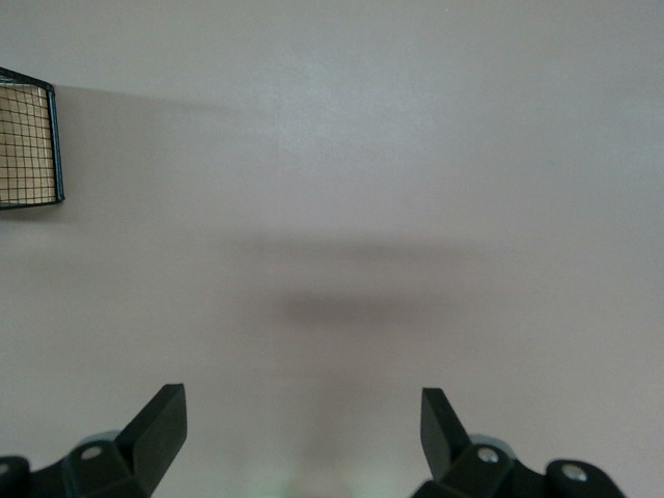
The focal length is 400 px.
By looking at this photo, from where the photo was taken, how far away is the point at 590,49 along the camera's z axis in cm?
51.2

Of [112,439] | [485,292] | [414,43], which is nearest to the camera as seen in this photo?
[112,439]

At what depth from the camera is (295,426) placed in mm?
619

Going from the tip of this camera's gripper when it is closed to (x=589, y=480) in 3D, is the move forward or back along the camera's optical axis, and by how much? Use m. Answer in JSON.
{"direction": "back", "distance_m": 0.071}

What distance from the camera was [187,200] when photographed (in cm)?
55.4

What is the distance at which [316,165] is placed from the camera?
543mm

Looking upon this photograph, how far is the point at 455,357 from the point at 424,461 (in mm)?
182

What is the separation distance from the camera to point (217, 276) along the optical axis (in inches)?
22.59

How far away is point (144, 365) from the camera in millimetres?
602

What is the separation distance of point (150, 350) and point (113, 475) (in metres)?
0.547

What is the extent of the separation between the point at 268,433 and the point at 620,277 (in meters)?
0.572

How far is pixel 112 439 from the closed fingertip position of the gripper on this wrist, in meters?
0.070

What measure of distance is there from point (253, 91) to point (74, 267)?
359 millimetres

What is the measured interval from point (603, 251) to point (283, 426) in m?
0.536

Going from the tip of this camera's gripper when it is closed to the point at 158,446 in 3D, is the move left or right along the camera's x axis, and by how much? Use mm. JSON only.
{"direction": "left", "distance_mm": 45}

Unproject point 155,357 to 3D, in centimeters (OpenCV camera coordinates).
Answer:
(-26.9, 16.0, 59.9)

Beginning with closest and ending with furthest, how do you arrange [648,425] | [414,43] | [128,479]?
[128,479] → [414,43] → [648,425]

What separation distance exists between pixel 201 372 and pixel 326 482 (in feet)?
0.881

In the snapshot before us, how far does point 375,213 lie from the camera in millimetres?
555

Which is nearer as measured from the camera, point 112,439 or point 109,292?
point 112,439

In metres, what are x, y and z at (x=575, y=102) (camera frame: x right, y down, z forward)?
(0.317, -0.196, 0.524)

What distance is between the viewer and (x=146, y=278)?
576 millimetres

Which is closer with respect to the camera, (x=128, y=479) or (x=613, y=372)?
(x=128, y=479)

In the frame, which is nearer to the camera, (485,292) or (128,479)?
(128,479)

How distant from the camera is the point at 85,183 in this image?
0.550 metres

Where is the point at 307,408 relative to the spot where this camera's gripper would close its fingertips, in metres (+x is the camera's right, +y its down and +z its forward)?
(-0.031, 0.182, 0.449)

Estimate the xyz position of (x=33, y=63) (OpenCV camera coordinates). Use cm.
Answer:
(-39.3, -24.4, 52.0)
